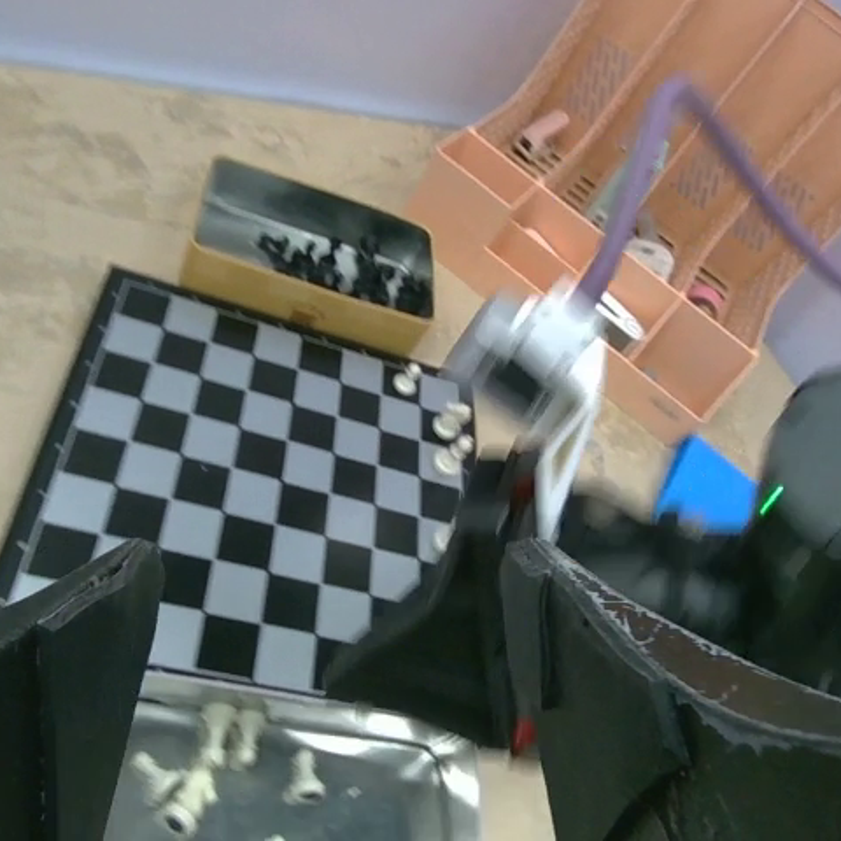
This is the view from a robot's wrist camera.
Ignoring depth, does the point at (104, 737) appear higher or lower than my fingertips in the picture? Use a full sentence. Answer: In the picture, the point at (104, 737) appears lower than the fingertips.
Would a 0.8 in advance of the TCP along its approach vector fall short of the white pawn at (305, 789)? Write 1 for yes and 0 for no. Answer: 1
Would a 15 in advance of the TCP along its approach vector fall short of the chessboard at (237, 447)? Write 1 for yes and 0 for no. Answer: 0
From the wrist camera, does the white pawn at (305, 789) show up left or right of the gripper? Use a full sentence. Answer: To center on the white pawn at (305, 789), the arm must translate left.
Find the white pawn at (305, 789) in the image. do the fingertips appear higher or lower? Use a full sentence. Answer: The fingertips are higher in the image.
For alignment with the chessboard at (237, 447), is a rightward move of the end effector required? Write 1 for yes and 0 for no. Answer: 0
